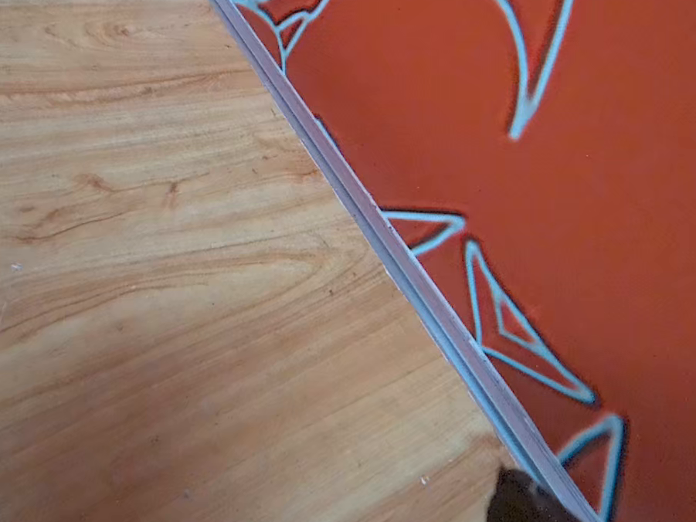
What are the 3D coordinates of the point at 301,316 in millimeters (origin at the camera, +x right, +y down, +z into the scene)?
(-25, 25, 262)

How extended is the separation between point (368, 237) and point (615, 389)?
0.515 feet

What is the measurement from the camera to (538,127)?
12.66 inches

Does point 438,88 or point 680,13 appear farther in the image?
point 438,88

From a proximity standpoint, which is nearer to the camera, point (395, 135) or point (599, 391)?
point (599, 391)

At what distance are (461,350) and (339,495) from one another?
0.178 meters

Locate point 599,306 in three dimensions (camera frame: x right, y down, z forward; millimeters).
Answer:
(135, 21, 330)

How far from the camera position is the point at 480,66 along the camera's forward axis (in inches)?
13.13

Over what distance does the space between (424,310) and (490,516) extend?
0.281 metres

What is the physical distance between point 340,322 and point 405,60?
7.52 inches

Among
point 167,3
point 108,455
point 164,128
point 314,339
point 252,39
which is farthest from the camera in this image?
point 252,39

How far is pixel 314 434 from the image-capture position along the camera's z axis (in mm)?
234

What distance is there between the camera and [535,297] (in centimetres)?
35.4

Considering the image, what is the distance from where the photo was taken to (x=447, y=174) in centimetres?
37.0

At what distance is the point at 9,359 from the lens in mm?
180

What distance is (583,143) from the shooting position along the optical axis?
1.015 ft

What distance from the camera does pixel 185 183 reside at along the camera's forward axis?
0.873 feet

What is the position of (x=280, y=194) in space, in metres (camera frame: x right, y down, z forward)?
(-0.041, -0.037, 0.299)

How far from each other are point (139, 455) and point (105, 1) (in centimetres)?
27.5

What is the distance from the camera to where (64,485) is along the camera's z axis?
0.172 metres

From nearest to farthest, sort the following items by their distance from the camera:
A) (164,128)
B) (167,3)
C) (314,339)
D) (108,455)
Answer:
(108,455)
(314,339)
(164,128)
(167,3)

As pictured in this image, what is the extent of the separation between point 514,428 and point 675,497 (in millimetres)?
79
